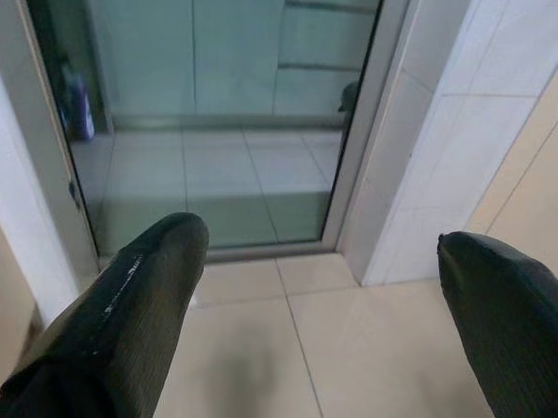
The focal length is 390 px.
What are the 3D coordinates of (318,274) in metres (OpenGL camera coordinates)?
(0.109, -0.183, -1.070)

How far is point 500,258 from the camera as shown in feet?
0.253

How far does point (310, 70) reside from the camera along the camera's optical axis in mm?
846

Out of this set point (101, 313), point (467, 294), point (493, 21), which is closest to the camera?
point (101, 313)

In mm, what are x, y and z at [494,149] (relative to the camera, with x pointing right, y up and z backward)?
(473, 131, -826)

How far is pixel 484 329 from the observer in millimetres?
79

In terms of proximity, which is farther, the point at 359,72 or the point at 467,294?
the point at 359,72

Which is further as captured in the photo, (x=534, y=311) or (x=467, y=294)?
(x=467, y=294)

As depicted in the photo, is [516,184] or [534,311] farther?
[516,184]

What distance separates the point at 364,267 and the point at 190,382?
0.506m

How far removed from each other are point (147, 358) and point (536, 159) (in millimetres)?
909

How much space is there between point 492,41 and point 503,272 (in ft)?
2.420

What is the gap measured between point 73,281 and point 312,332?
1.787 feet

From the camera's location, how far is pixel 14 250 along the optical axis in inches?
28.30

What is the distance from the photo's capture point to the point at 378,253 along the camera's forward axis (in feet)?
3.181

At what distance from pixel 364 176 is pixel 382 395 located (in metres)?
0.511

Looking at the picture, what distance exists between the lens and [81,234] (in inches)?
33.77

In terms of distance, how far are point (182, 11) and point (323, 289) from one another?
29.38 inches

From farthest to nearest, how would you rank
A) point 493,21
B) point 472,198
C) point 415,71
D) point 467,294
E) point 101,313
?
point 472,198 → point 415,71 → point 493,21 → point 467,294 → point 101,313

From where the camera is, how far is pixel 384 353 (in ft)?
2.979

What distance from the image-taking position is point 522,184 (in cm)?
80.9

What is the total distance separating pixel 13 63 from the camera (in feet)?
1.900

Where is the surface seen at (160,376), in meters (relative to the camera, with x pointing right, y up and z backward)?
(-0.023, -0.033, -0.076)
